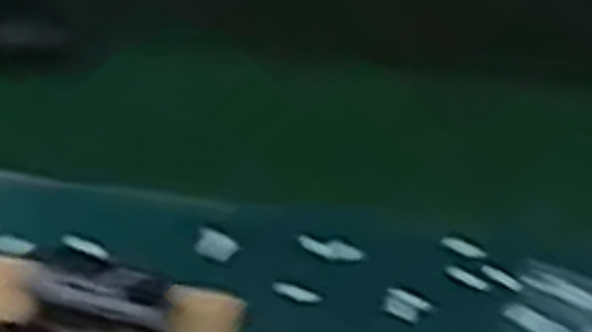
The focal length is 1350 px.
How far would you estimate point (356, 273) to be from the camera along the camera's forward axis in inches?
27.47

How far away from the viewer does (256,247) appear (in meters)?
0.700

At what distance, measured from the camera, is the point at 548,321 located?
0.681 meters

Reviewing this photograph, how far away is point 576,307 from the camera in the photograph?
68.6 centimetres

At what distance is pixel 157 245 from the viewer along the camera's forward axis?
0.690 meters

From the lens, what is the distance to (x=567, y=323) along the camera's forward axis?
2.234 ft

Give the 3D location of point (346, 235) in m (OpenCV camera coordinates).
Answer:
(0.027, 0.037, 0.708)

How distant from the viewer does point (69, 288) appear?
0.620m

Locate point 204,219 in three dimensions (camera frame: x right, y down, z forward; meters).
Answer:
(-0.048, 0.028, 0.711)

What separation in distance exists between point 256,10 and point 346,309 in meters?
0.506

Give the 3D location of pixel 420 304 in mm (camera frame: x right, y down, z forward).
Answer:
(63, 70, 687)

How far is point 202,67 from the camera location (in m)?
0.844

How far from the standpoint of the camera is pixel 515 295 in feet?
2.268
